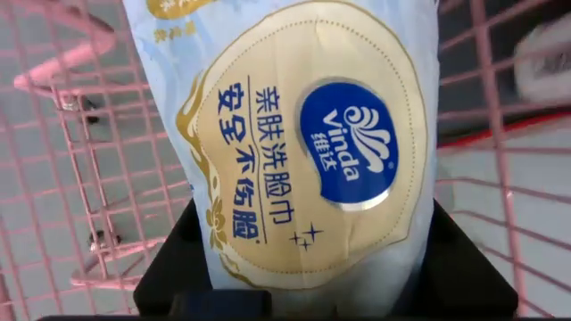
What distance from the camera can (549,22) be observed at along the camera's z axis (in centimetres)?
25.8

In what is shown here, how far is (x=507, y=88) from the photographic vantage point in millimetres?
281

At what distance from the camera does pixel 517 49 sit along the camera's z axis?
27.2 cm

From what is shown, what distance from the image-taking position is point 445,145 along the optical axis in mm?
281

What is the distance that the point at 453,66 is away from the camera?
27.5 centimetres

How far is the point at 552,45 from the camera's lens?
0.791 feet

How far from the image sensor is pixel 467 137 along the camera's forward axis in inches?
11.12

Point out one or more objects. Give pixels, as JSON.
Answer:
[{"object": "pack", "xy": [312, 152]}]
